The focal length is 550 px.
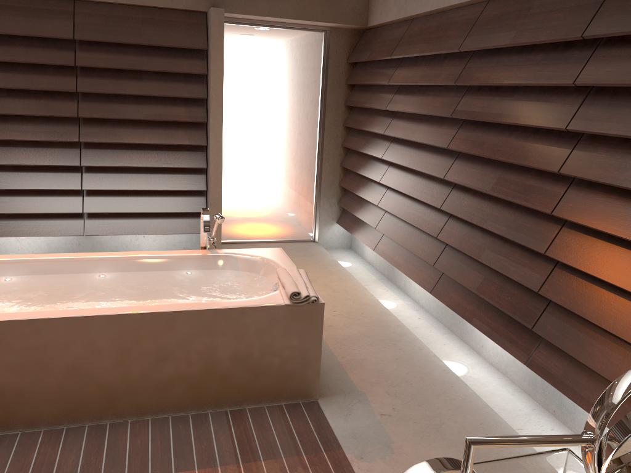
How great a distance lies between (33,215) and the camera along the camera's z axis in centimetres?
437

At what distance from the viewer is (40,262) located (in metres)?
2.89

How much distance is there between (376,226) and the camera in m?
4.42

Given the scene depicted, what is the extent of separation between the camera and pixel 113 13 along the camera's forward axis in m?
4.19

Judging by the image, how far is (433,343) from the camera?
346 centimetres

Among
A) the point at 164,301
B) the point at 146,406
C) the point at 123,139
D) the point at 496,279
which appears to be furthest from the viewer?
the point at 123,139

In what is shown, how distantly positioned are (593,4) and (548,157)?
66cm

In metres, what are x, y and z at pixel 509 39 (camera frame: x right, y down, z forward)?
(0.98, -1.00, 2.76)

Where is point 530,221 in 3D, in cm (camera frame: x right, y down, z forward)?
(106, -7, 270)

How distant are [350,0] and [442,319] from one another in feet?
9.08

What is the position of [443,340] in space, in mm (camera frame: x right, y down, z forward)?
(825, 670, 3525)

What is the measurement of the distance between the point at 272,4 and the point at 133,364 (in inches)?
129

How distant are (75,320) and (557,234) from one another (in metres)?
2.14

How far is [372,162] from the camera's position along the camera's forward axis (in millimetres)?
4628

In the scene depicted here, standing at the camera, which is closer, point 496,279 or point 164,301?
point 164,301

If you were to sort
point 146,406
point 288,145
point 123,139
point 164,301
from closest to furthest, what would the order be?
1. point 146,406
2. point 164,301
3. point 123,139
4. point 288,145

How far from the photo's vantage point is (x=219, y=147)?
14.4ft

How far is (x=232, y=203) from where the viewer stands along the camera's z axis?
5.08 m

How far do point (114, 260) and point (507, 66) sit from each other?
91.8 inches

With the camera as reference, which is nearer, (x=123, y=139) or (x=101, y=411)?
(x=101, y=411)

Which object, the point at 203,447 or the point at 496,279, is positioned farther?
the point at 496,279

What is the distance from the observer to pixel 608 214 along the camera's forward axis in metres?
2.20

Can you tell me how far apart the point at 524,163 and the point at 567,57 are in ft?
1.65
